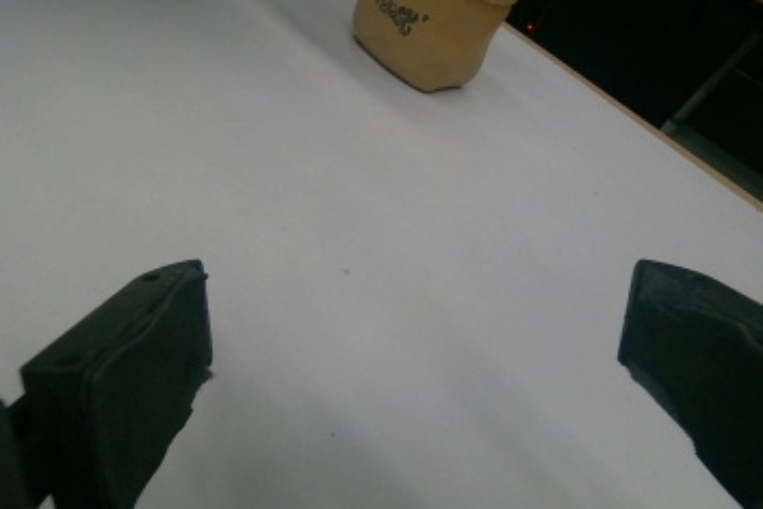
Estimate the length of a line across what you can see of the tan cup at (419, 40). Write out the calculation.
Actual size ≈ 7.9 cm
Edge pixels: (358, 40), (490, 40)
Size in the image = 490 − 358 = 132 px
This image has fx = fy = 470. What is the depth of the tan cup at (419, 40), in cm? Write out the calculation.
Distance = focal length × actual size ÷ size in the image = 470 × 7.9 ÷ 132 = 28.1 cm
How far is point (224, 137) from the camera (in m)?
0.189
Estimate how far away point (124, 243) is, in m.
0.139
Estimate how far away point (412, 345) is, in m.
0.152
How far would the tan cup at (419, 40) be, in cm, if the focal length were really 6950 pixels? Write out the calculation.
Distance = focal length × actual size ÷ size in the image = 6950 × 7.9 ÷ 132 = 415.9 cm
